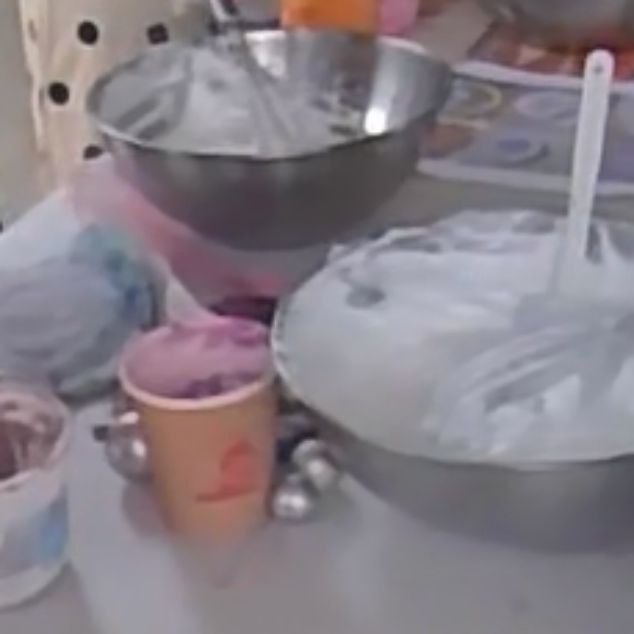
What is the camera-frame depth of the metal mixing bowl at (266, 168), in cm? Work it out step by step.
Opposite edges: (90, 104), (446, 104)
True size across the line of sight ≈ 24.7 cm
Apparent size = 446 - 90 = 356 px
Focal length ≈ 1630 px
Distance = focal length * true size / apparent size = 1630 * 24.7 / 356 = 113.1 cm
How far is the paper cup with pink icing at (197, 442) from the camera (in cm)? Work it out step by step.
Opposite edges: (204, 313), (202, 542)
True size across the line of sight ≈ 11.7 cm
Apparent size = sqrt((204 - 202)^2 + (542 - 313)^2) = 229 px
Distance = focal length * true size / apparent size = 1630 * 11.7 / 229 = 83.3 cm
